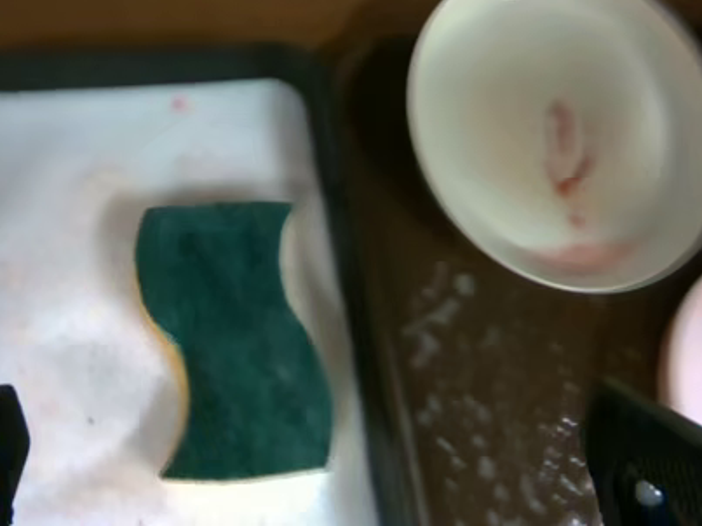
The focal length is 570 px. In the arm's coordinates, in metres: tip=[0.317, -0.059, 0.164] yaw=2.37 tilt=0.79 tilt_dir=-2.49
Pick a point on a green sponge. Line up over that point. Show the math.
Green sponge: at (258, 429)
Where the gripper would land: (250, 408)
Error right in the image ≈ 0.003 m
Error up in the image ≈ -0.008 m
Image right, in the arm's axes = (cos(yaw), sin(yaw)) = (cos(2.37), sin(2.37)) = (-0.717, 0.697)
Image up, in the arm's axes = (-sin(yaw), cos(yaw)) = (-0.697, -0.717)
Move = error right * image right + error up * image up = 0.003 * (-0.717, 0.697) + (-0.008) * (-0.697, -0.717) = (0.003, 0.008) m
Goal = tip + move = (0.317, -0.059) + (0.003, 0.008) = (0.320, -0.051) m
Distance to move = sqrt(0.003^2 + 0.008^2) = 0.009 m
Lined up to begin with (within 0.02 m)? 0.009 < 0.02, so yes
